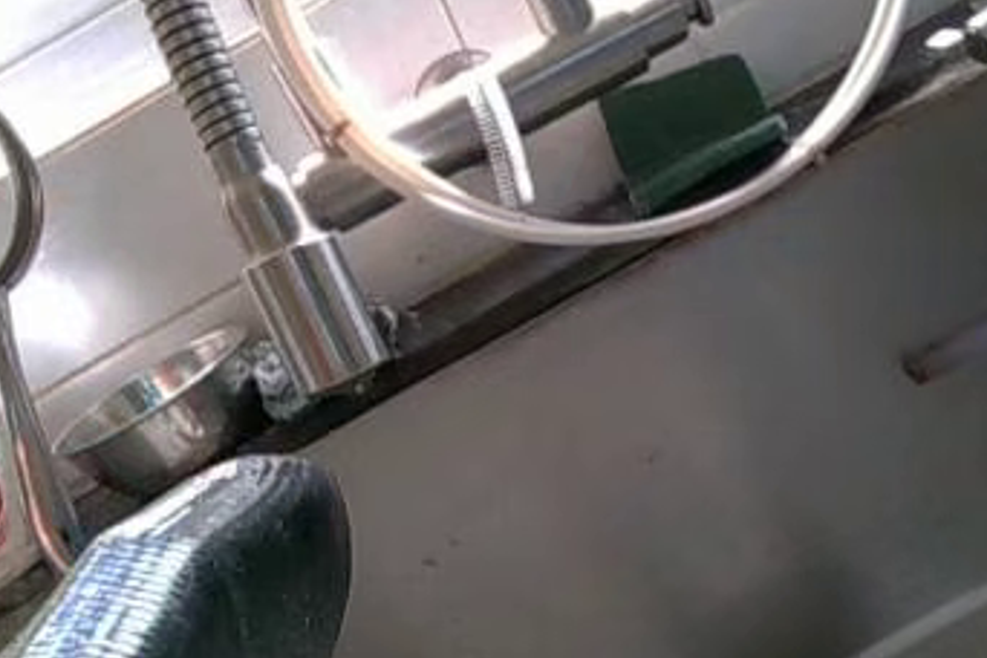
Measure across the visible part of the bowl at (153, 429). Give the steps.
Physical size ≈ 7.3 cm
Edges: (84, 470), (250, 372)
Size in pixels = √((250 − 84)² + (470 − 372)²) = 193 px
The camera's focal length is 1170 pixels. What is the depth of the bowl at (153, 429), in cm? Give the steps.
Depth = focal length × physical size / size in pixels = 1170 × 7.3 / 193 = 44.3 cm
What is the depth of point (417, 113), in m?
0.430
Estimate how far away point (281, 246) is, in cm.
25.9
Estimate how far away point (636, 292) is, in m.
0.448
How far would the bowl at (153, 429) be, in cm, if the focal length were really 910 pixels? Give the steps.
Depth = focal length × physical size / size in pixels = 910 × 7.3 / 193 = 34.4 cm
